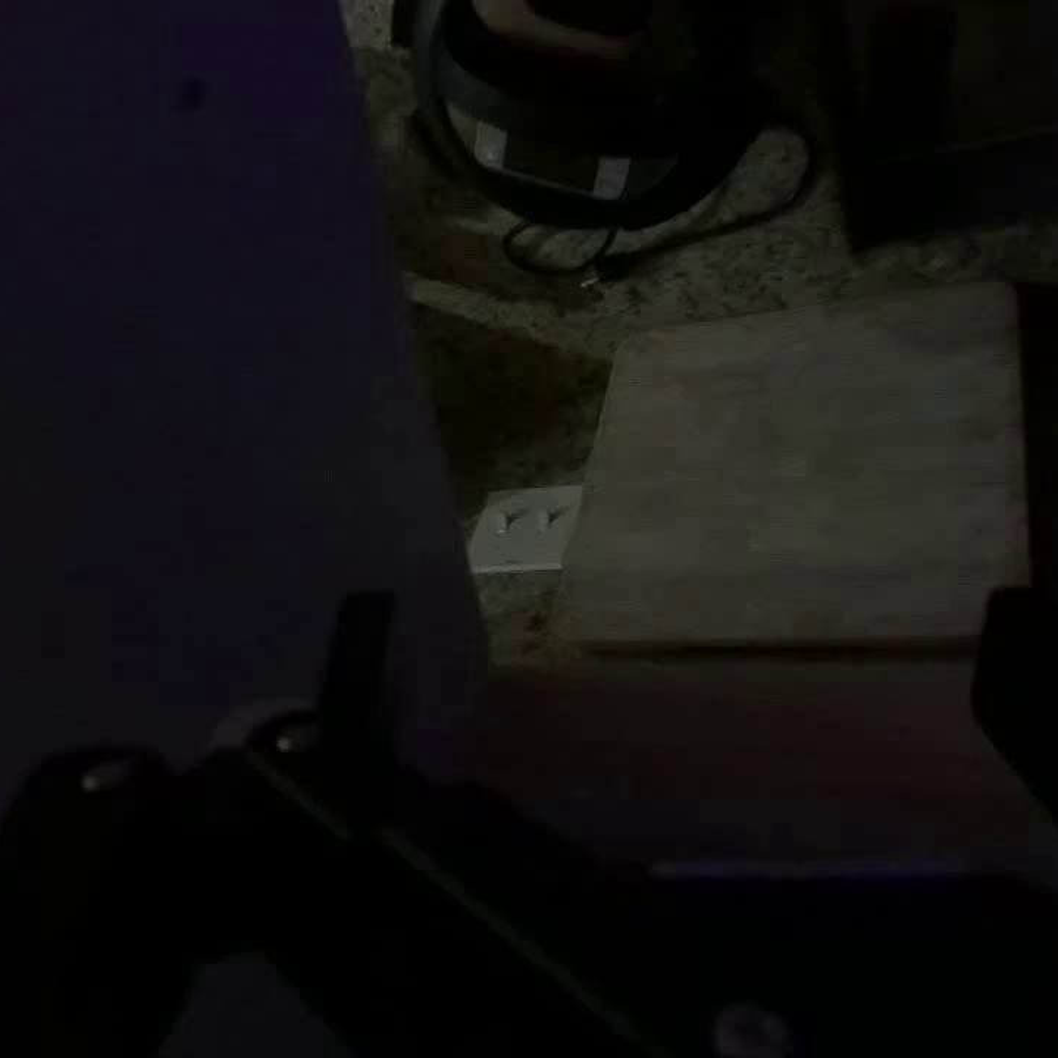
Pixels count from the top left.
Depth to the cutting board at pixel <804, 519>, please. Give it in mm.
903 mm.
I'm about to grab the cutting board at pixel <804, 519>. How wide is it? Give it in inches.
14.7 in.
